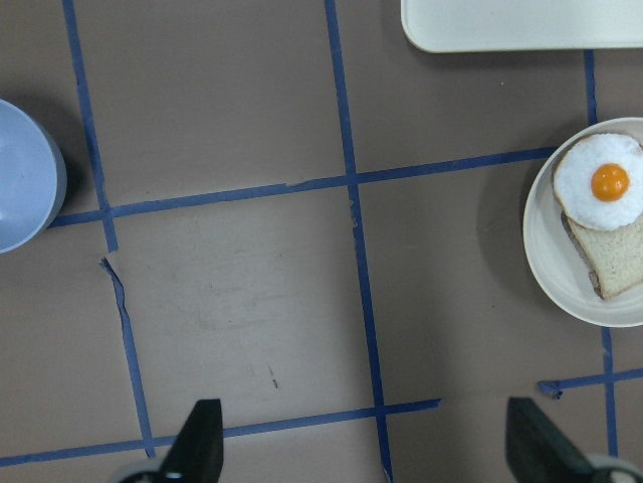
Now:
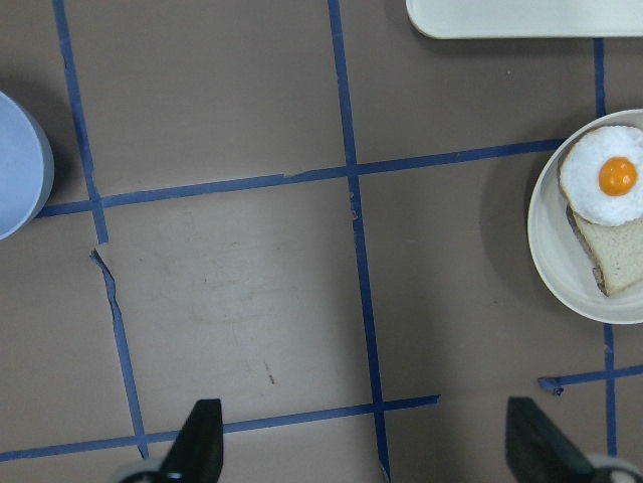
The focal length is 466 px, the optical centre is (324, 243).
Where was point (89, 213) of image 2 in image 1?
[100, 223]
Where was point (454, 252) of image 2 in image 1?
[452, 257]
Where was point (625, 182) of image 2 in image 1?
[617, 188]
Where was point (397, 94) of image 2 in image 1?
[394, 105]
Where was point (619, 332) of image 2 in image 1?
[617, 335]
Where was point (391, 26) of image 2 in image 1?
[388, 41]
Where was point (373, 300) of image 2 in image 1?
[373, 305]
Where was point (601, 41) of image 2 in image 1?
[591, 53]
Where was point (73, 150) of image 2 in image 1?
[85, 162]
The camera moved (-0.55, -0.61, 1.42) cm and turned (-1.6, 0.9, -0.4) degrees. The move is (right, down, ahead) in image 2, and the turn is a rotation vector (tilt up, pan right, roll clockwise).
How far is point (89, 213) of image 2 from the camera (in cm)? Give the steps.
Match in image 1: (100, 223)
Lens distortion: small
Corrected for the turn = (100, 223) rotated by (1.6, -0.9, 0.4) degrees = (91, 208)
Disparity in y = 208 − 213 = -5 px, too small to triangulate
Estimated depth ≈ 43.5 cm
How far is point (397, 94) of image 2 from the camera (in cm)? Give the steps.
Match in image 1: (394, 105)
Lens distortion: small
Corrected for the turn = (394, 105) rotated by (1.6, -0.9, 0.4) degrees = (388, 92)
Disparity in x = 388 − 397 = -9 px, too small to triangulate
Estimated depth ≈ 43.1 cm
